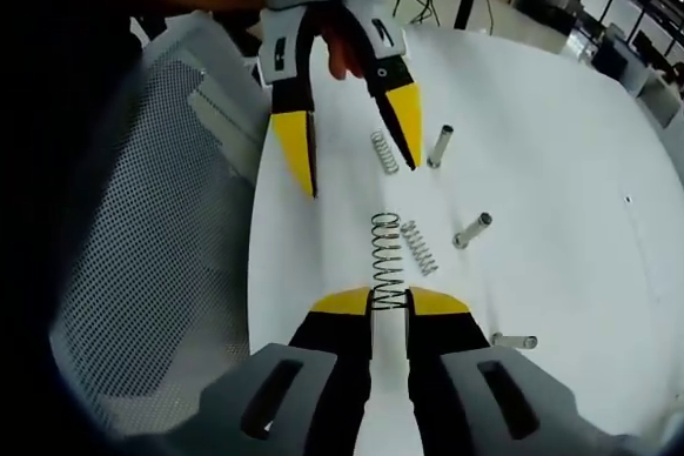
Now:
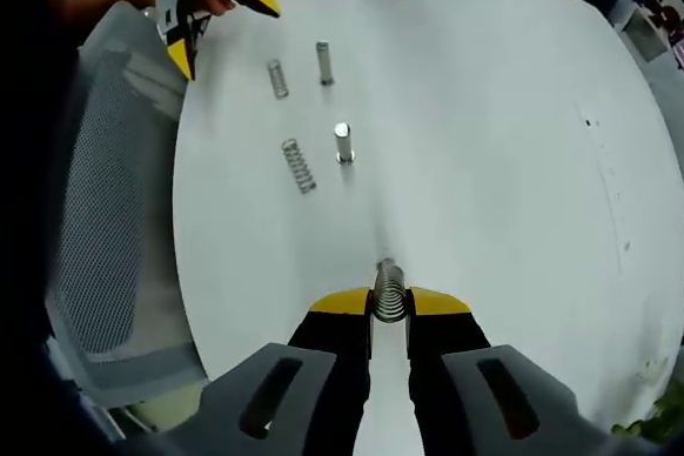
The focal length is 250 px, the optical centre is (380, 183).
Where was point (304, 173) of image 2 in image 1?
[424, 253]
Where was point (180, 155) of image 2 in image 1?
[263, 215]
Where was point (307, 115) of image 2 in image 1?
[418, 195]
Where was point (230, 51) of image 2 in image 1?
[318, 110]
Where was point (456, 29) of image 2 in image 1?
[524, 117]
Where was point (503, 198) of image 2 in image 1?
[576, 268]
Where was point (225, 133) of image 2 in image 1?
[325, 201]
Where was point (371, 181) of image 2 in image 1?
[484, 261]
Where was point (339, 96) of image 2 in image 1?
[445, 179]
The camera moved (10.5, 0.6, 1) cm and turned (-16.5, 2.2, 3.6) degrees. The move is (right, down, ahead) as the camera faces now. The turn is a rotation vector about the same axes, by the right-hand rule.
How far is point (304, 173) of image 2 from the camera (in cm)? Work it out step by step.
Match in image 1: (424, 253)
Lens distortion: small
Without the rotation = (424, 253) rotated by (16.5, -2.2, -3.6) degrees = (415, 177)
Shift in x = 415 - 304 = 111 px
Pixels from centre = 415 - 380 = 35 px
Depth = (focal length * move right - pixels from centre * move ahead) / shift = (250 * 10.5 - 35 * 1) / 111 = (2625 - 35) / 111 = 2590 / 111 = 23.3 cm
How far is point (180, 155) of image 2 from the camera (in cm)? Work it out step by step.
Match in image 1: (263, 215)
Lens distortion: too large to triangulate
Depth ~ 22.0 cm
